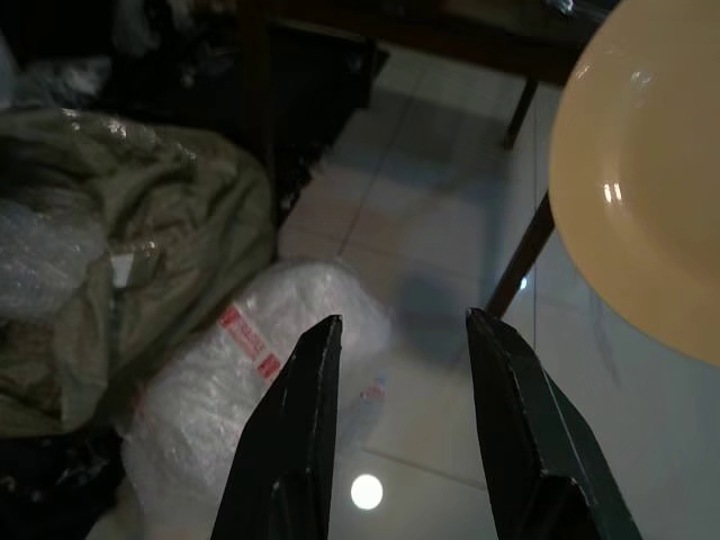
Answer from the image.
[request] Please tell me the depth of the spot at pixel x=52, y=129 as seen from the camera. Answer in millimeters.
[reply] 680
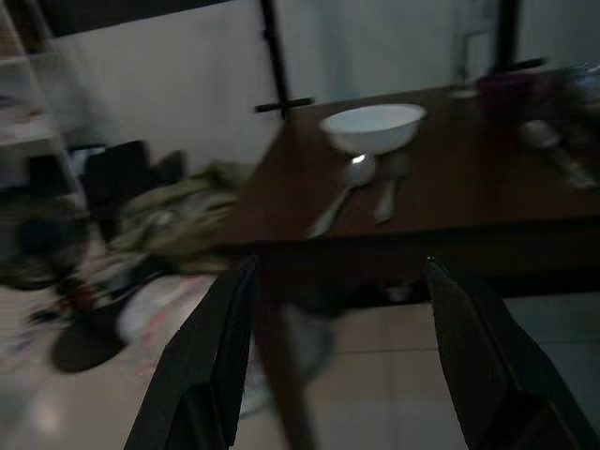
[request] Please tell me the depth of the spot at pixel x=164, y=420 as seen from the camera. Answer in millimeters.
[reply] 62
